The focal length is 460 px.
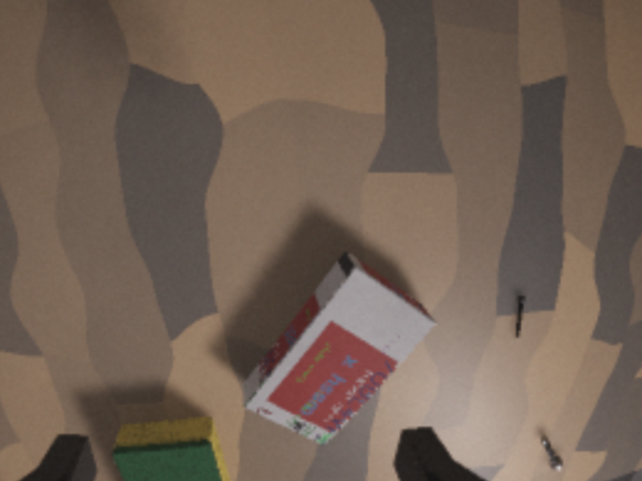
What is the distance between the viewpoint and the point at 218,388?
9.48 inches

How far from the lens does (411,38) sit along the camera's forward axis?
0.201 m

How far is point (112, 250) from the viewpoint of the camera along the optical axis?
0.208 m

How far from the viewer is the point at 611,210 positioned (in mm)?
245

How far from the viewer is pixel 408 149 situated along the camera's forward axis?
0.217 metres

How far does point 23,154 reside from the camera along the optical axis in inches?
7.32

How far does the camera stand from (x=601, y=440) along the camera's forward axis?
31.2 centimetres

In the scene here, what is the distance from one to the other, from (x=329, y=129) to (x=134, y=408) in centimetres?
18.9

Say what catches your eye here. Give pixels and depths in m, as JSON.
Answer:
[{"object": "box", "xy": [337, 351], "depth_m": 0.218}, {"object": "sponge", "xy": [179, 479], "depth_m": 0.225}]

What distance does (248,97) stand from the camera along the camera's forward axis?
198 mm

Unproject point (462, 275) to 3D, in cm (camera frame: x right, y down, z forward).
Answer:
(7.8, 1.7, 24.2)

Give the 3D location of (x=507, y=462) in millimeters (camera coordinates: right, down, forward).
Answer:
(148, 159, 298)
